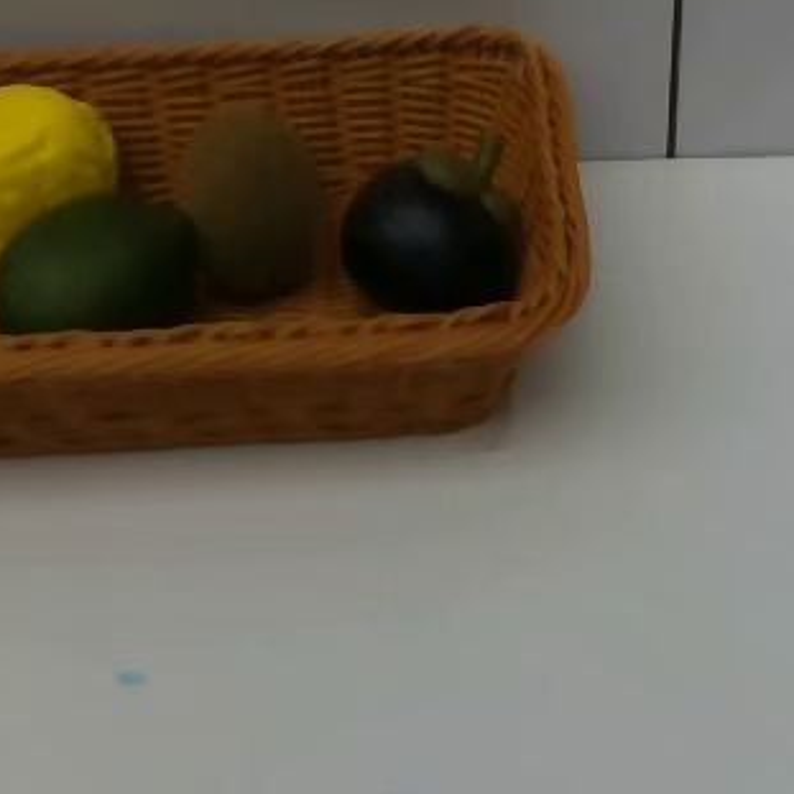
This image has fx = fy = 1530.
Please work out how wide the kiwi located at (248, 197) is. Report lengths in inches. about 2.1 inches
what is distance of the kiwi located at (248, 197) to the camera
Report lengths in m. about 0.575 metres
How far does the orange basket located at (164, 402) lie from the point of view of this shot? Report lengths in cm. about 53.5 centimetres
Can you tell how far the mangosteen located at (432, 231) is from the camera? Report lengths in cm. about 54.4 centimetres
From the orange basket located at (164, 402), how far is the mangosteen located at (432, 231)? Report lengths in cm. about 11.1 centimetres
